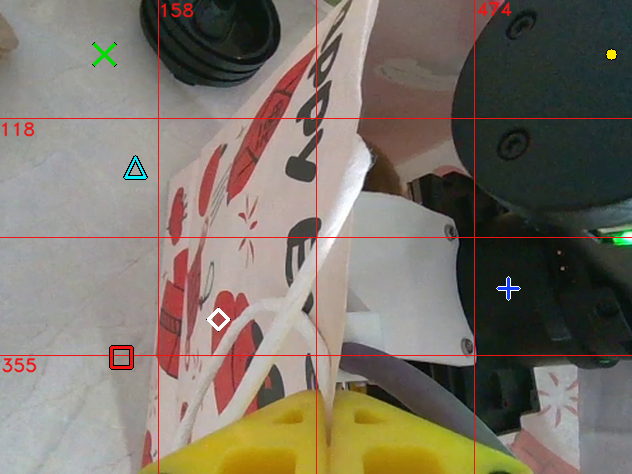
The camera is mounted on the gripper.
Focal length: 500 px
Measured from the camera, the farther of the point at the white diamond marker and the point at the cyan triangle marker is the point at the cyan triangle marker.
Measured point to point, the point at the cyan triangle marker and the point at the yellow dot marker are 29.6cm apart.
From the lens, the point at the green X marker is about 32.9cm away.
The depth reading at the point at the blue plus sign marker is 15.9cm.
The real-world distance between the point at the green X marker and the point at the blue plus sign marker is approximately 29.7cm.
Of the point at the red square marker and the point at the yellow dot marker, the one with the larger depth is the point at the red square marker.
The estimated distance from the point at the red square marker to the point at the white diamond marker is 18.2cm.
